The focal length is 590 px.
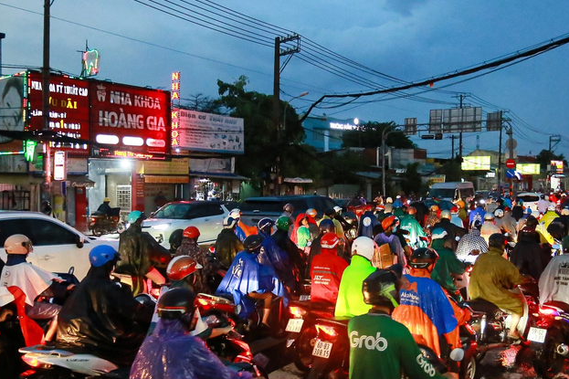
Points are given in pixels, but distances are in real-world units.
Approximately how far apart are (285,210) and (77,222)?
19.4 metres

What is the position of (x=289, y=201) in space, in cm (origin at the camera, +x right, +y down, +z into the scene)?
(19, 35, 1693)

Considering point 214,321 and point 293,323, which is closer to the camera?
point 214,321

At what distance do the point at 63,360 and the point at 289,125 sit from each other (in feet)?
132

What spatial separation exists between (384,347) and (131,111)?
27.2m

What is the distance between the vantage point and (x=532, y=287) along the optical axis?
25.2ft

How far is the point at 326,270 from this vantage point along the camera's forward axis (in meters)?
7.00

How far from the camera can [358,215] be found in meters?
14.4

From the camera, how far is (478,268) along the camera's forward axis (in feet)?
22.4

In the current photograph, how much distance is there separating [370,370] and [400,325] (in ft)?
1.10

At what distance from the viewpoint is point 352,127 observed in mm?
64604

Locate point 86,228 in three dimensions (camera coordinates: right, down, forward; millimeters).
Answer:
(-8489, 1742, 27077)

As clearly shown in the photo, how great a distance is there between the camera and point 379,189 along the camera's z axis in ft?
168

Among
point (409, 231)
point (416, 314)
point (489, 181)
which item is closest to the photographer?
point (416, 314)

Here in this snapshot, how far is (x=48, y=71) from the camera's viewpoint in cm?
2135

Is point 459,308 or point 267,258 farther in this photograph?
point 267,258

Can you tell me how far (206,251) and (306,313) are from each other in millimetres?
4267

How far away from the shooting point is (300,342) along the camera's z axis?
23.0 ft

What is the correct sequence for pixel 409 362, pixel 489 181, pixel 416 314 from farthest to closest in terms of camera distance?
pixel 489 181
pixel 416 314
pixel 409 362

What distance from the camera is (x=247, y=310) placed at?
7.28 m

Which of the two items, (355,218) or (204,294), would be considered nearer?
(204,294)

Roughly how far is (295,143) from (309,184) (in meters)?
5.27

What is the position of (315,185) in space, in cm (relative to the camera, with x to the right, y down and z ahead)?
(221, -23, 4096)
